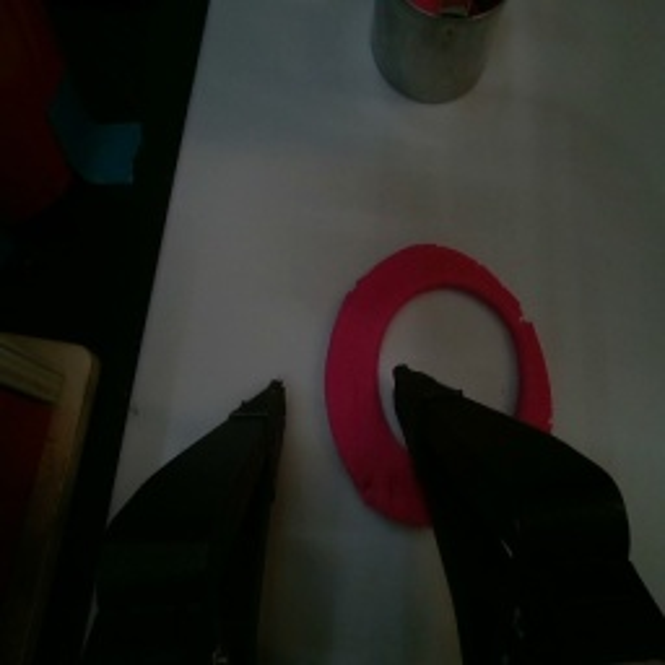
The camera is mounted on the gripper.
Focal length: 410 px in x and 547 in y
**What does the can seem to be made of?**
Metal

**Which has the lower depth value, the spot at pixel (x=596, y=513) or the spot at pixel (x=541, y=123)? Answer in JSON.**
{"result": "spot at pixel (x=596, y=513)"}

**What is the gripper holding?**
Nothing; its jaws are open

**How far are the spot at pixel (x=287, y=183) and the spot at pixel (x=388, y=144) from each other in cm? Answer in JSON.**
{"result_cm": 4.5}

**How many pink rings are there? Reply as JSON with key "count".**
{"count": 1}

